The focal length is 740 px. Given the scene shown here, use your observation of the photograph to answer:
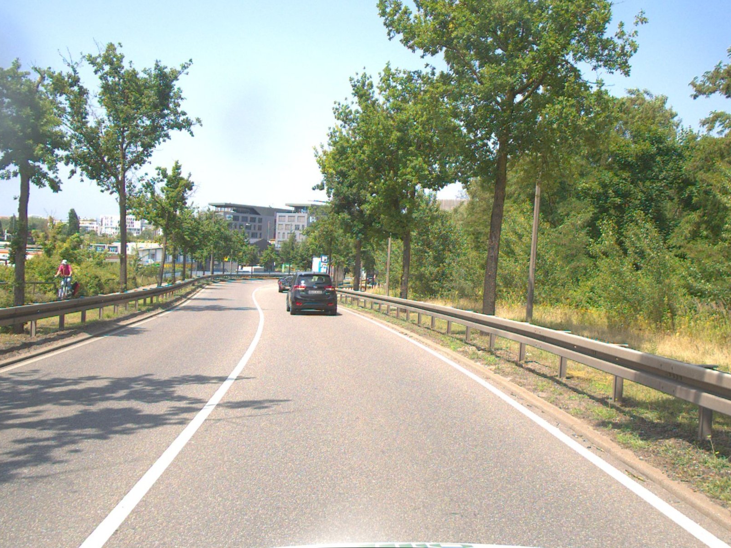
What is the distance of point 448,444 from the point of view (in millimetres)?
6758

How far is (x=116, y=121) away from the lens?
28074mm

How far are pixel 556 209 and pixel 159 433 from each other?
130 ft

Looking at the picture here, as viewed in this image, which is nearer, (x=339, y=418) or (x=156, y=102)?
(x=339, y=418)

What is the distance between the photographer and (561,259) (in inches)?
1531

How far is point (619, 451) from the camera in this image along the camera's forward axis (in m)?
6.36

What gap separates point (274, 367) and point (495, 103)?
26.3ft

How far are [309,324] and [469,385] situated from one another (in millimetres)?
12916

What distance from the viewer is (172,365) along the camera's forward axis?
1222 centimetres

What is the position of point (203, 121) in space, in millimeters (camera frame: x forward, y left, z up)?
(29764, 6546, 5865)

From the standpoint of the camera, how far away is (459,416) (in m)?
8.03

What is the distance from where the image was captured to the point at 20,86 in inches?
633

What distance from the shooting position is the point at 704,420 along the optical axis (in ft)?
22.1

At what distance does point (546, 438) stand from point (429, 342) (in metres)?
9.26

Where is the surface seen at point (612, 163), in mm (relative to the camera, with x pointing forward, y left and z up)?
(47498, -16002, 6837)

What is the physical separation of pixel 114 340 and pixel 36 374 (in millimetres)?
5639

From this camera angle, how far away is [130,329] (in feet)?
65.7

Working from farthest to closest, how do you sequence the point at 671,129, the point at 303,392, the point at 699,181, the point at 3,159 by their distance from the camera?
the point at 671,129 → the point at 699,181 → the point at 3,159 → the point at 303,392

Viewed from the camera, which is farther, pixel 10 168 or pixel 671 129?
pixel 671 129

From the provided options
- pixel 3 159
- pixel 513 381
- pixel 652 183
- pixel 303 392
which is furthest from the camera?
pixel 652 183

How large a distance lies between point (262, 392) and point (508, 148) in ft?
31.9

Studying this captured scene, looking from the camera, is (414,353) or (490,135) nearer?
(414,353)

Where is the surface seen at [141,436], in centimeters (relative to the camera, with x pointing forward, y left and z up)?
(698, 211, -146)
